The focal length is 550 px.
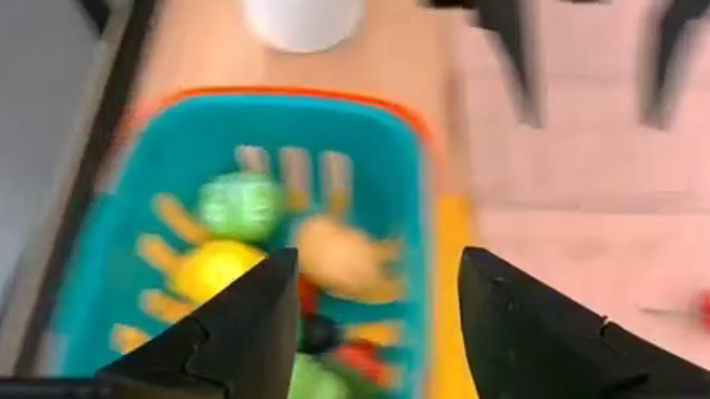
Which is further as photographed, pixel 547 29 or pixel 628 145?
pixel 547 29

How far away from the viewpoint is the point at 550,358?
2.78 inches

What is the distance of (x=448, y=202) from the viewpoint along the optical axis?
37.5cm

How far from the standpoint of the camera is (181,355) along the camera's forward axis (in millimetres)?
62

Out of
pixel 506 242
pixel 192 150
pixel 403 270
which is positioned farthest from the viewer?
pixel 506 242

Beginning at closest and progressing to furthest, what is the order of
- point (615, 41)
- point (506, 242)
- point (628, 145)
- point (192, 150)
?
point (192, 150)
point (506, 242)
point (628, 145)
point (615, 41)

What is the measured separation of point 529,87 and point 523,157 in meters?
0.11

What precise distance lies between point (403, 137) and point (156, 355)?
237mm

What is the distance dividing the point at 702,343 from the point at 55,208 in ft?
1.36

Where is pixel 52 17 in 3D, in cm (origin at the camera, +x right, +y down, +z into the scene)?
(-91.5, -54.8, 159.7)

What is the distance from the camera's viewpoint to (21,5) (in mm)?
1618

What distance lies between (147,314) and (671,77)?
0.30 m

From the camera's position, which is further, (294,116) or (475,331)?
(294,116)

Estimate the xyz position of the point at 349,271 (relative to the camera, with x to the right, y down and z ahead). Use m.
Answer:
(-0.004, 0.042, 0.323)

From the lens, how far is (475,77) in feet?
1.38

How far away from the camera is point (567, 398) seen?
2.64 inches

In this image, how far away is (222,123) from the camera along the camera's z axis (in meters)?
0.32

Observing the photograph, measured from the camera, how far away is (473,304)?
97mm

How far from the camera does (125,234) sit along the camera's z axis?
0.28 m

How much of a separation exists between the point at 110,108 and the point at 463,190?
0.27 metres

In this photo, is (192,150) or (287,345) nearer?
(287,345)

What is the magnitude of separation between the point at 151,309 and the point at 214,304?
0.26 meters

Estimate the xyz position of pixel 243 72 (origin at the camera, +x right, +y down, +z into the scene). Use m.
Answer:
(-0.088, -0.100, 0.427)
